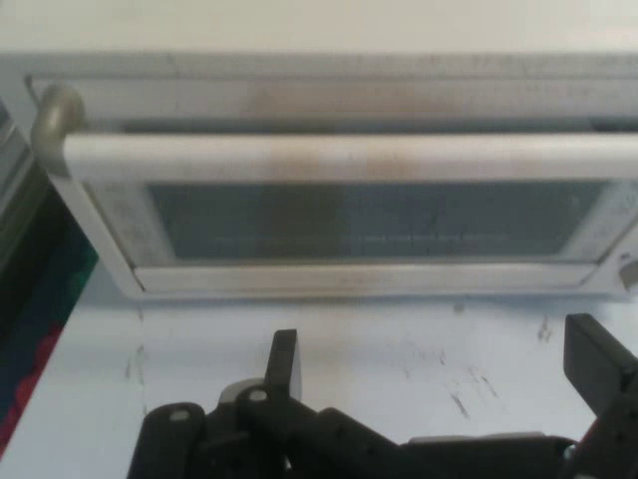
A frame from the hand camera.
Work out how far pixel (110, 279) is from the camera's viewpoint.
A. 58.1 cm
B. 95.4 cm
A.
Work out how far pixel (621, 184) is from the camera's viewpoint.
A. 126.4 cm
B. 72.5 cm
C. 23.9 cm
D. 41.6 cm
D.
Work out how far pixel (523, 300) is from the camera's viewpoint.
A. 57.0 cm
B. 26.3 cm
A.
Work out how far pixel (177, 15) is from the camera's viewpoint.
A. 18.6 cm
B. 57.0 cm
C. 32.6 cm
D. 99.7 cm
C.
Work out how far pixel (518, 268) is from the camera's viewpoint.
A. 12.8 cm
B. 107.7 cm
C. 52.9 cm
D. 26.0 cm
C.
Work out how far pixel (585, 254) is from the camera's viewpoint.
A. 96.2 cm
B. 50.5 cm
B.
